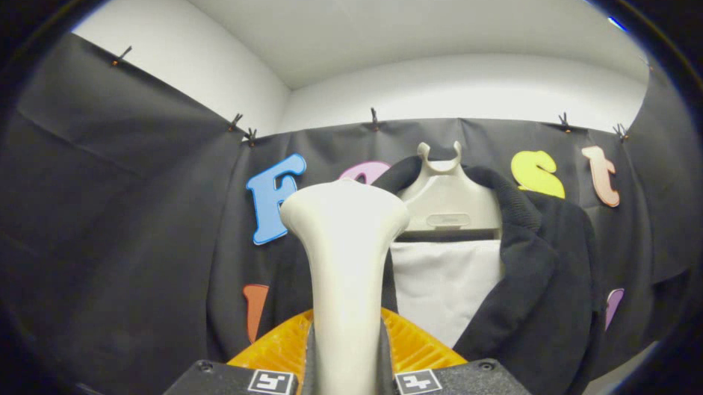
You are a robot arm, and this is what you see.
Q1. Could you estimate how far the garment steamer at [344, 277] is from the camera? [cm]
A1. 11 cm from the camera.

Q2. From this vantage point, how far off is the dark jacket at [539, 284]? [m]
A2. The dark jacket at [539, 284] sits about 0.14 m away.

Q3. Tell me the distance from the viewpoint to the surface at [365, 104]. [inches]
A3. Around 56 in.

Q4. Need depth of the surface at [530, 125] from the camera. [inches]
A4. It's roughly 27 in from the lens.

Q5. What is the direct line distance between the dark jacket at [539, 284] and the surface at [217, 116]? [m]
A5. About 1.15 m.

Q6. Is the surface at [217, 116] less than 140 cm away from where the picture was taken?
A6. Yes

